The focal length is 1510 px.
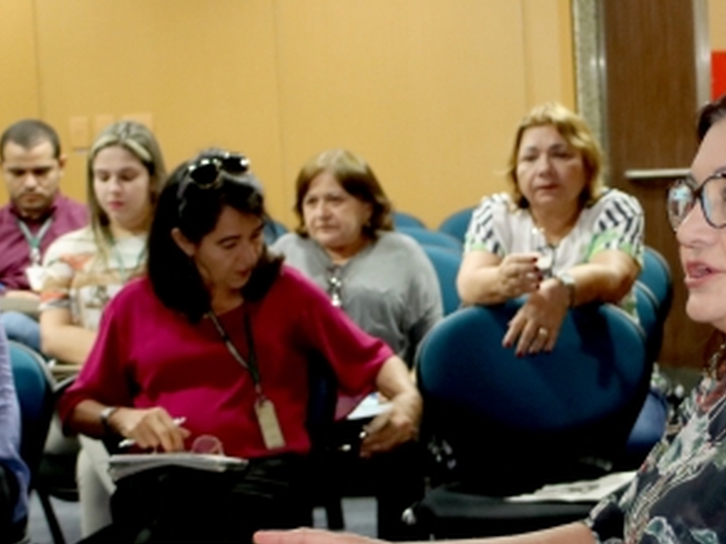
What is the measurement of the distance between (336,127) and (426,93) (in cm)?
48

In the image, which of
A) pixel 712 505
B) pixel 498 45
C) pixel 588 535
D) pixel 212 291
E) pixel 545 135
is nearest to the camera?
pixel 712 505

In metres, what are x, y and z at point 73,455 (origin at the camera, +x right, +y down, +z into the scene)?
(-0.84, 0.54, 4.51)

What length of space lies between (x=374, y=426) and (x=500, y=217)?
4.08 ft

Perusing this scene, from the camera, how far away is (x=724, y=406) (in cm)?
157

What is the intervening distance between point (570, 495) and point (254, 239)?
3.00 ft

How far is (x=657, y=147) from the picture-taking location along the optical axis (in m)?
6.87

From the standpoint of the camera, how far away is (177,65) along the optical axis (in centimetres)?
757

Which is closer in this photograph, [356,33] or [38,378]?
[38,378]

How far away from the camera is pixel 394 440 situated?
339 centimetres

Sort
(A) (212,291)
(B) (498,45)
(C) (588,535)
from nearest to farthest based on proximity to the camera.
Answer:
(C) (588,535)
(A) (212,291)
(B) (498,45)

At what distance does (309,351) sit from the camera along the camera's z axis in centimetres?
346

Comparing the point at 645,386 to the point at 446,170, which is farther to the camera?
the point at 446,170

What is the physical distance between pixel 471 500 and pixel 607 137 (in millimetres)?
3842

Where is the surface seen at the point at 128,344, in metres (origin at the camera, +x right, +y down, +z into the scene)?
(-0.52, 0.16, 3.44)

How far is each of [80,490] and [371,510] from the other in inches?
56.2

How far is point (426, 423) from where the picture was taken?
3627 mm

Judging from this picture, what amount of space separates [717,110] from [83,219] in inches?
186

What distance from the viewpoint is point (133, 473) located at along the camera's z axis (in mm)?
3176

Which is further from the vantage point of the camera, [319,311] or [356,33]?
[356,33]

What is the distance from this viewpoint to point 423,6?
7.27 meters

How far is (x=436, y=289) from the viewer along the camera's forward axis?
14.8 ft

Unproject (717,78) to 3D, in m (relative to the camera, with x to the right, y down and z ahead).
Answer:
(1.57, -0.86, 6.64)
